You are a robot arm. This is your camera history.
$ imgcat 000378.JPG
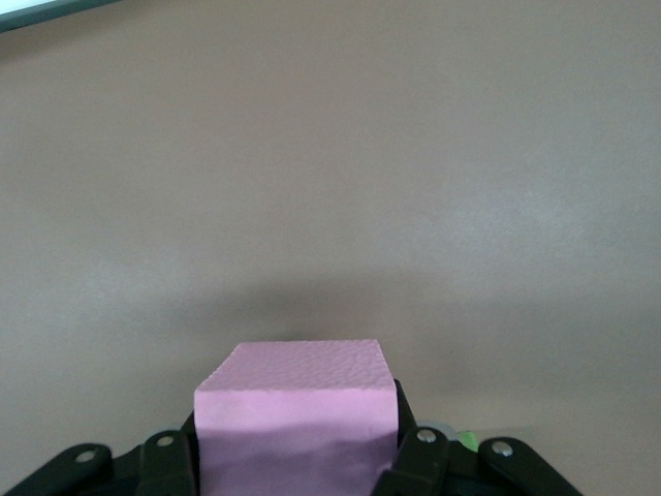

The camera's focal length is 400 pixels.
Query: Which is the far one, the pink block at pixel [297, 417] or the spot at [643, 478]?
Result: The spot at [643, 478].
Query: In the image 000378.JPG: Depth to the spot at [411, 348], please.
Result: 11.3 in.
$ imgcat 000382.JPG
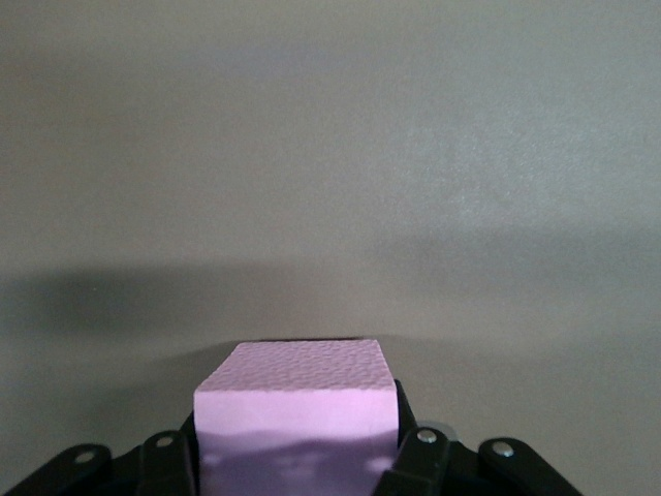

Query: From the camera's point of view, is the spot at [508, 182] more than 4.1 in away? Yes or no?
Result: Yes.
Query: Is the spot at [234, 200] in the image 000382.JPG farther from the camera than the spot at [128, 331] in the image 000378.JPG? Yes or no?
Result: No.
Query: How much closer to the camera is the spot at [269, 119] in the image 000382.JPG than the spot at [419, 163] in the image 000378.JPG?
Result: 4.6 in.
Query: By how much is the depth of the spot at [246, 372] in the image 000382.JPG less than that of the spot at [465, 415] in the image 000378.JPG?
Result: 5.6 in.
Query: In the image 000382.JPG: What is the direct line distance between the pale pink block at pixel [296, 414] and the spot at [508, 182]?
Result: 5.3 in.
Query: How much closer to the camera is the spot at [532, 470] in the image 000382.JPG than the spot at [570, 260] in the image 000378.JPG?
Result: 6.9 in.
